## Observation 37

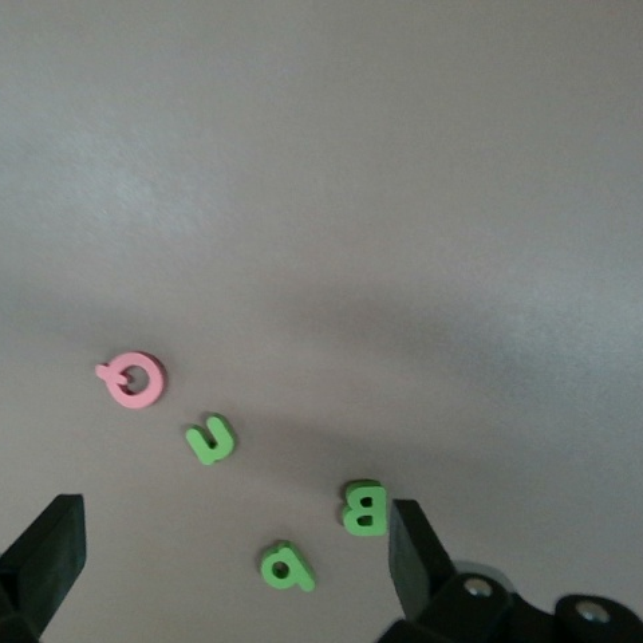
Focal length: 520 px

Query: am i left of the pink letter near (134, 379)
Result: No
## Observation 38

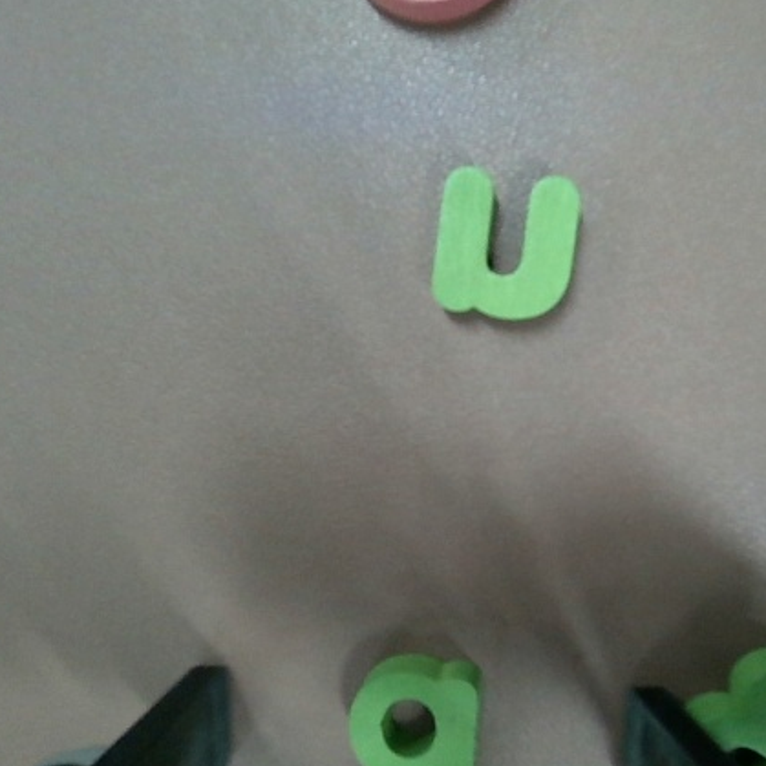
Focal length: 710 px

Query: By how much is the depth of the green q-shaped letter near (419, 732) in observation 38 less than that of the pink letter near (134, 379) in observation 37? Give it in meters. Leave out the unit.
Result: 0.165
